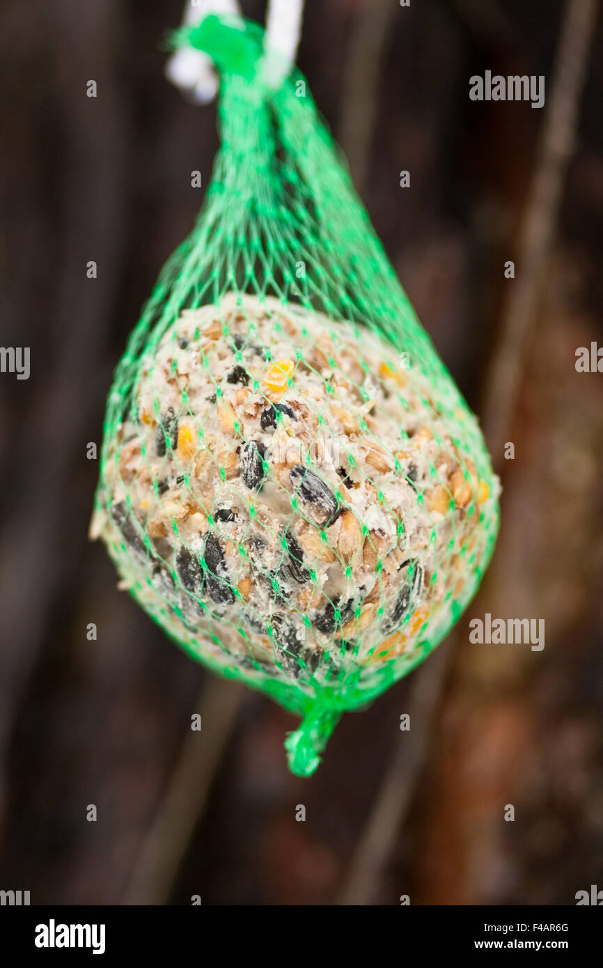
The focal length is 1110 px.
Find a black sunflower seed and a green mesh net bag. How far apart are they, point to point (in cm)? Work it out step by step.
Black sunflower seed: at (216, 571), depth ~ 17.8 cm
Green mesh net bag: at (290, 429), depth ~ 17.6 cm
Gap across the image ~ 2.6 cm
Depth gap = 17.8 - 17.6 = 0.2 cm
Total distance = sqrt(gap across the image**2 + depth gap**2) = sqrt(2.6**2 + 0.2**2) = 2.6 cm
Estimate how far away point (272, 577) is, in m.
0.18
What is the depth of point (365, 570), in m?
0.18
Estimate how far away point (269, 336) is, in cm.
19.0
